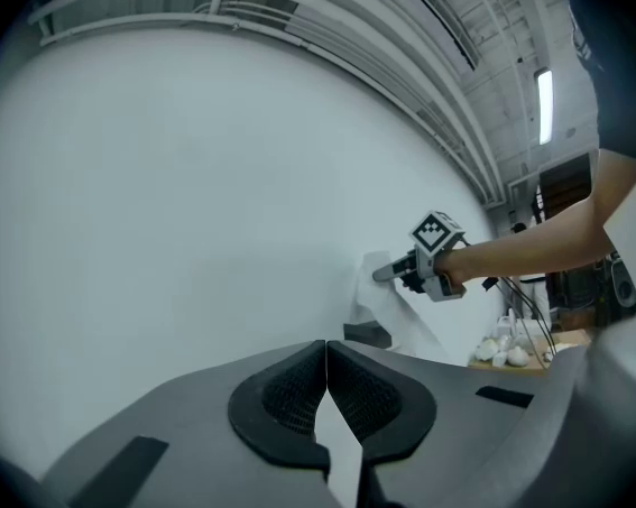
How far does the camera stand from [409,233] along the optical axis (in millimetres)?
301

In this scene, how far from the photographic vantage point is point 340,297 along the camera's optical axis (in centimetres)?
37.6

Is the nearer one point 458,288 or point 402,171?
point 458,288

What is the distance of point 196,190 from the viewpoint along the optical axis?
27.3 centimetres

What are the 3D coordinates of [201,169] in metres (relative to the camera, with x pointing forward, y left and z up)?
(0.285, 0.236, 0.172)

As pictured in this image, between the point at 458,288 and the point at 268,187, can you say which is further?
the point at 268,187

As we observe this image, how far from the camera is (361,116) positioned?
715 mm

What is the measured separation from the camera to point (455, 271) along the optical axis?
0.256m

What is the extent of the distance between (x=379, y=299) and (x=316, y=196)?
291mm

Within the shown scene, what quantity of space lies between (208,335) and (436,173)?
5.269ft

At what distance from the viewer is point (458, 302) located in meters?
0.717

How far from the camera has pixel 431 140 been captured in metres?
1.435

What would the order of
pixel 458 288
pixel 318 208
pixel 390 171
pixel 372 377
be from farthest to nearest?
pixel 390 171
pixel 318 208
pixel 458 288
pixel 372 377

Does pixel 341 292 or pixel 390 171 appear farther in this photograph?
pixel 390 171

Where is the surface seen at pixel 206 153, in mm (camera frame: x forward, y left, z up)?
(296, 239, 219)

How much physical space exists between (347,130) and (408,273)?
60.6 cm

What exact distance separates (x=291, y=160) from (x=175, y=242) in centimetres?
32.6

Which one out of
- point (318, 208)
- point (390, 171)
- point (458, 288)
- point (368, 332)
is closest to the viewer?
point (458, 288)

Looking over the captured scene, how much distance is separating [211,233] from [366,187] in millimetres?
477

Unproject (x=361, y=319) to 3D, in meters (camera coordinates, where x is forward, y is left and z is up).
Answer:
(0.390, -0.107, -0.159)

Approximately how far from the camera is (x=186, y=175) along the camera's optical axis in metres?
0.267

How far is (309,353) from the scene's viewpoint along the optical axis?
87 millimetres

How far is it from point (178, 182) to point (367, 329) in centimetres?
48.9
